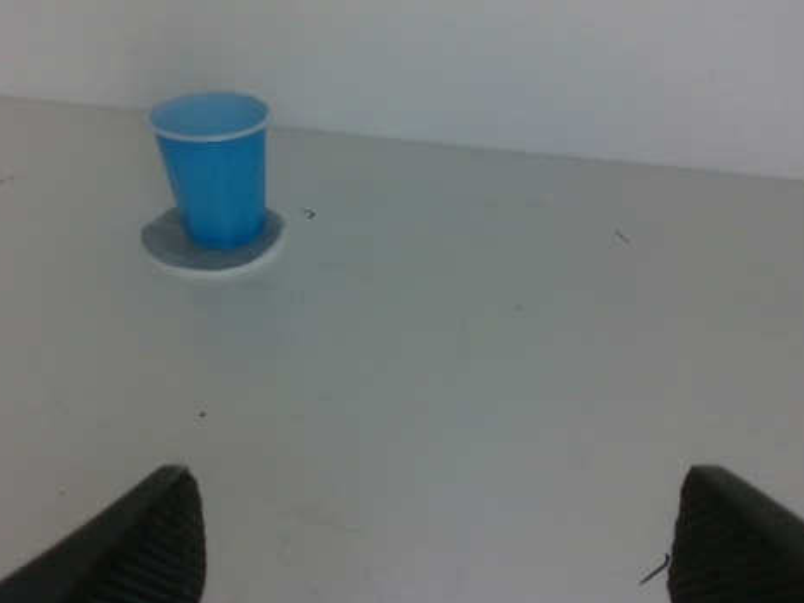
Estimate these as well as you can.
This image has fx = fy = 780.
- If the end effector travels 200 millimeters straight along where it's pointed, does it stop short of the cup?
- yep
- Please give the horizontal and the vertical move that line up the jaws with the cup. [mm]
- 125 millimeters left, then 11 millimeters up
